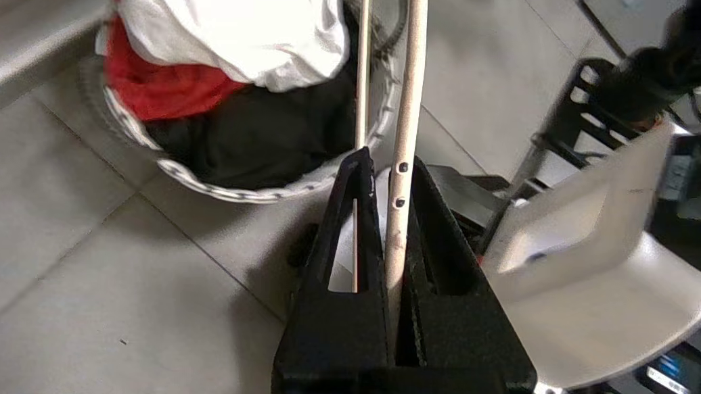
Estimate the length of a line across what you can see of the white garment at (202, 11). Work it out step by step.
Physical size ~ 25.0 cm
Edge pixels: (118, 11), (340, 11)
Size in pixels = 340 - 118 = 222 px
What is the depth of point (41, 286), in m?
0.68
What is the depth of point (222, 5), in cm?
42.6
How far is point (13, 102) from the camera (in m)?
0.71
